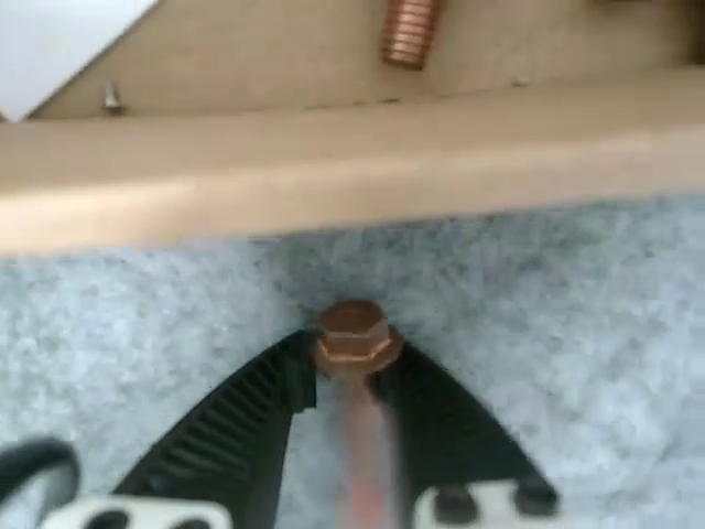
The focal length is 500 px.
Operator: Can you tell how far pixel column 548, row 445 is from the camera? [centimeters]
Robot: Estimated at 13.8 centimeters.
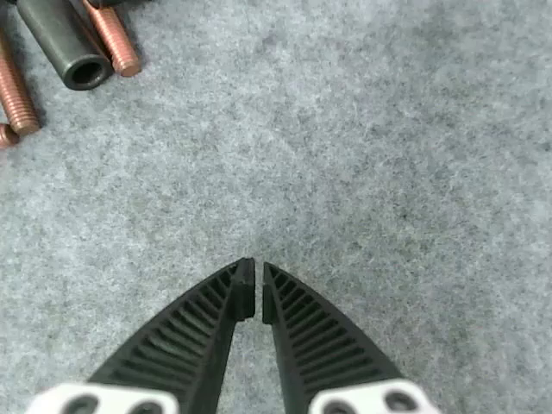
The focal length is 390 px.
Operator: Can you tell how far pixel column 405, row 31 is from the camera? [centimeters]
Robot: Estimated at 14.7 centimeters.
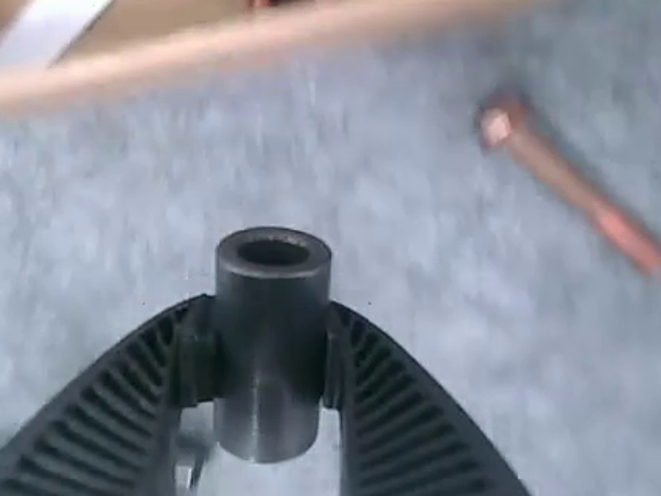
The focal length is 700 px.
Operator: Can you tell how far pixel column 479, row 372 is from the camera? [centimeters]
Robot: Estimated at 23.9 centimeters.
